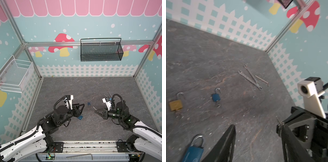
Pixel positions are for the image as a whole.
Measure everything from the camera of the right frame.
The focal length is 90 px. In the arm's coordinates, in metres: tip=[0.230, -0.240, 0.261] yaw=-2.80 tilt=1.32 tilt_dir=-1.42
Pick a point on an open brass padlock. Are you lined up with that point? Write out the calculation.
Open brass padlock: at (175, 105)
Where the gripper would land if lowered straight down: (199, 158)
Gap right in the image ≈ -0.108 m
Gap up in the image ≈ 0.100 m
Image right, in the arm's axes = (cos(yaw), sin(yaw)) = (cos(-2.80), sin(-2.80)) = (-0.942, -0.335)
Image up, in the arm's axes = (-sin(yaw), cos(yaw)) = (0.335, -0.942)
Move = gap right × image right + gap up × image up = -0.108 × (-0.942, -0.335) + 0.100 × (0.335, -0.942) = (0.135, -0.058) m
New position = tip + move = (0.230, -0.240) + (0.135, -0.058) = (0.365, -0.298) m
Distance to move = √(0.135² + (-0.058)²) = 0.147 m
Lined up (within 0.02 m)? 0.147 ≥ 0.02, so no
